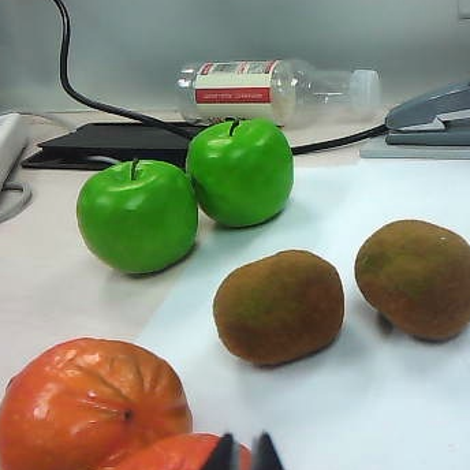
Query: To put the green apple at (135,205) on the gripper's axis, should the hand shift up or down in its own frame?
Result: down
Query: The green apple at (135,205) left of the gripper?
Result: yes
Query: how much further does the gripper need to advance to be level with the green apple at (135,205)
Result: 10.9 inches
